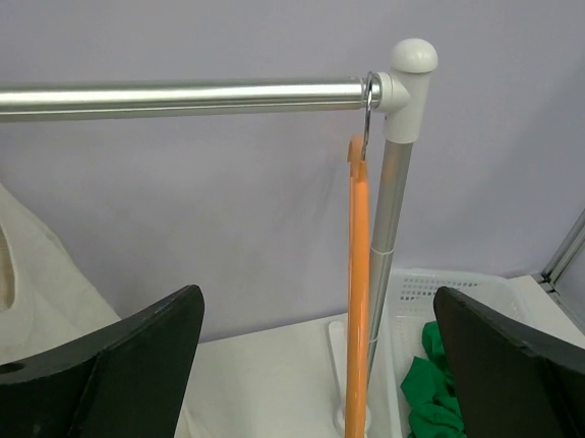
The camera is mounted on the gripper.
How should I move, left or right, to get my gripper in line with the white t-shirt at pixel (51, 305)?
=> For the white t-shirt at pixel (51, 305), it's left.
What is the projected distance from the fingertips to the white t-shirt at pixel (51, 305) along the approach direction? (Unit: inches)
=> 4.1 inches more.
